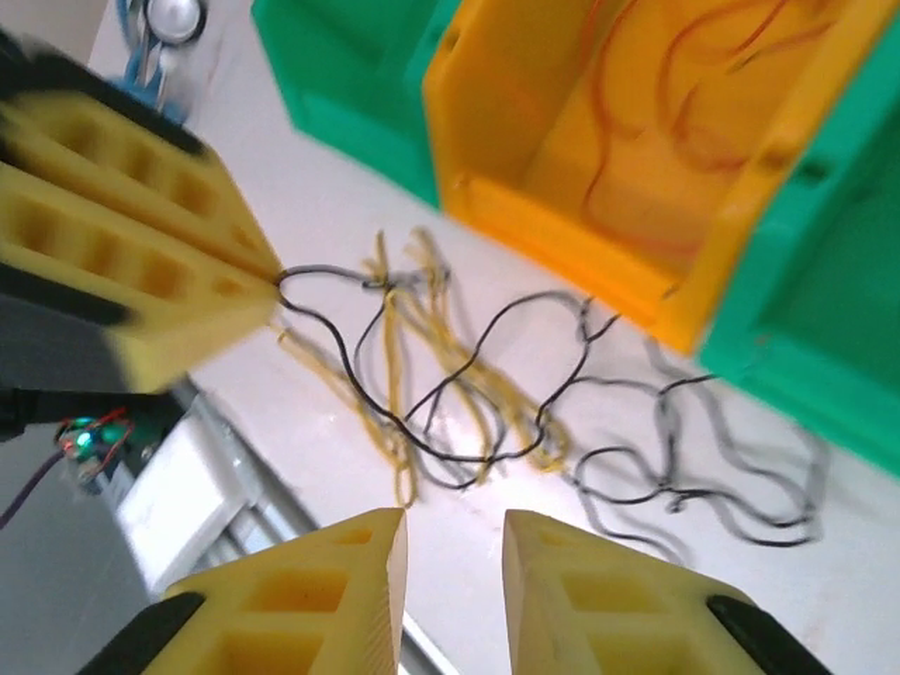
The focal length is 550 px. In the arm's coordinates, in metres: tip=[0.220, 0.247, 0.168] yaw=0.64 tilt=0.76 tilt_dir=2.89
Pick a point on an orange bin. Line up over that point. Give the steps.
Orange bin: at (620, 139)
Spot straight below the gripper: (646, 455)
Gap right in the image ≈ -0.005 m
Gap up in the image ≈ 0.132 m
Image right, in the arm's axes = (cos(yaw), sin(yaw)) = (cos(0.64), sin(0.64)) = (0.802, 0.597)
Image up, in the arm's axes = (-sin(yaw), cos(yaw)) = (-0.597, 0.802)
Move = gap right · image right + gap up · image up = -0.005 · (0.802, 0.597) + 0.132 · (-0.597, 0.802) = (-0.083, 0.103) m
New position = tip + move = (0.220, 0.247) + (-0.083, 0.103) = (0.137, 0.350) m
Length of the move = √((-0.083)² + 0.103²) = 0.132 m
Already lined up (within 0.02 m)? 0.132 ≥ 0.02, so no
